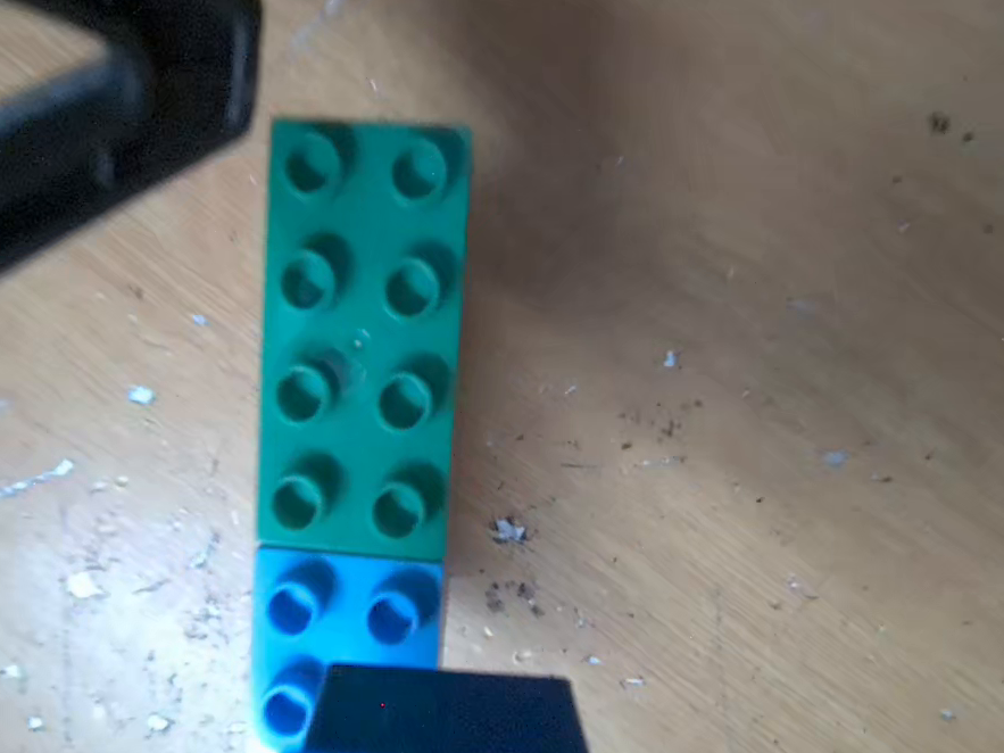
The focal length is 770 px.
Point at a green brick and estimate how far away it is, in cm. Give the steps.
Pixel: (370, 189)
Endpoints: (264, 332), (458, 345)
Apparent size = √((458 − 264)² + (345 − 332)²) = 194 px
Physical size ≈ 3.1 cm
Depth = focal length × physical size ÷ apparent size = 770 × 3.1 ÷ 194 = 12.3 cm
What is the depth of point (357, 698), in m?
0.088
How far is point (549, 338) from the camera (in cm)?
19.0
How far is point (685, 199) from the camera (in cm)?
18.3
